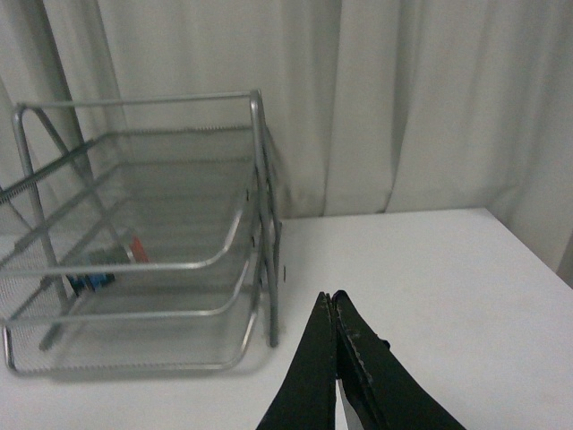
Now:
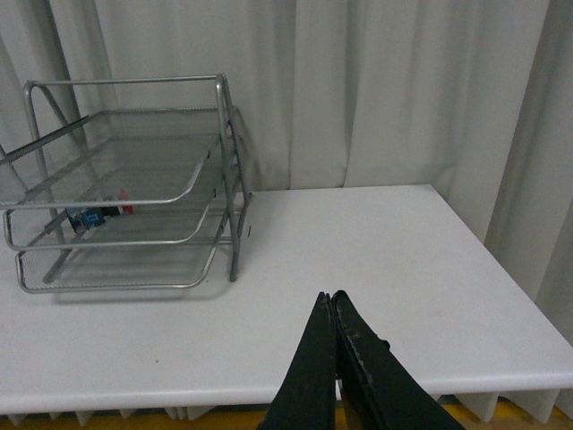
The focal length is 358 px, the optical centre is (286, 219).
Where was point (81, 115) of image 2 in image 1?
[84, 137]
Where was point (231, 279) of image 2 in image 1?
[272, 345]
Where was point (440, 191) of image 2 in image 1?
[500, 215]
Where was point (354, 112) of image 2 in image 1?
[403, 128]
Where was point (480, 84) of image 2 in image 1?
[558, 92]
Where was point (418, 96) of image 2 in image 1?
[480, 107]
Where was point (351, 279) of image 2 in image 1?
[422, 342]
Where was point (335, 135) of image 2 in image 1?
[380, 155]
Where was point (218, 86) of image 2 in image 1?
[254, 105]
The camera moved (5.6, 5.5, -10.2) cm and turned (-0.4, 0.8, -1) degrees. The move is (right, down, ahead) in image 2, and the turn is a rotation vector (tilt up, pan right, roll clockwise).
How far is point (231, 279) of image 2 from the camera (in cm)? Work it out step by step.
Match in image 1: (272, 345)
Lens distortion: small
With the camera's turn undone = (272, 345) rotated by (0.4, -0.8, 1) degrees = (265, 342)
Parallax in y = 342 − 279 = 63 px
Pixels from centre = 342 − 219 = 123 px
Depth = (focal length × move down − pixels from centre × move ahead) / parallax = (358 × 5.5 − 123 × (-10.2)) / 63 = (1969 − (-1254.6)) / 63 = 3223.6 / 63 = 51.2 cm
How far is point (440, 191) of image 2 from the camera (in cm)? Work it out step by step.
Match in image 1: (500, 215)
Lens distortion: small
With the camera's turn undone = (500, 215) rotated by (0.4, -0.8, 1) degrees = (493, 216)
Parallax in x = 493 − 440 = 53 px
Pixels from centre = 493 − 286 = 207 px
Depth = (focal length × move right − pixels from centre × move ahead) / parallax = (358 × 5.6 − 207 × (-10.2)) / 53 = (2004.8 − (-2111.4)) / 53 = 4116.2 / 53 = 77.7 cm
